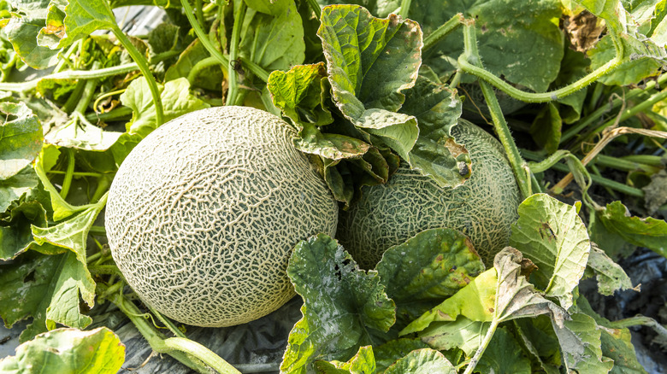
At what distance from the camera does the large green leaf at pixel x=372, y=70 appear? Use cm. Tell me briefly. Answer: Around 44.4cm.
